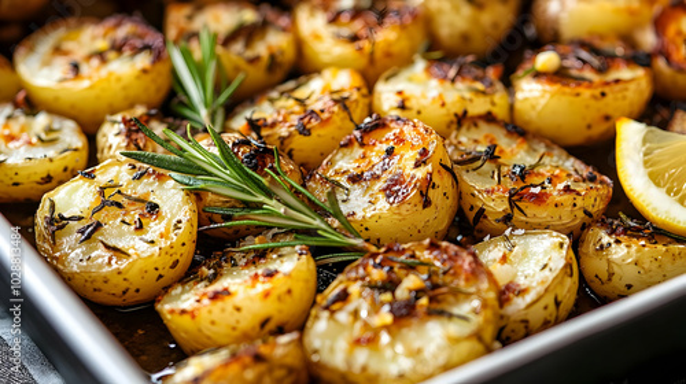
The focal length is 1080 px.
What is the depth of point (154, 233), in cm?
29.1
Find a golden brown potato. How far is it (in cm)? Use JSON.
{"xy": [523, 180], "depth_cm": 31.0}
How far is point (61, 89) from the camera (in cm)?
34.9
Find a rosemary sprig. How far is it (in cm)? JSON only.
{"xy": [250, 191], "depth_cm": 29.4}
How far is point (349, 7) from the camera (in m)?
0.39
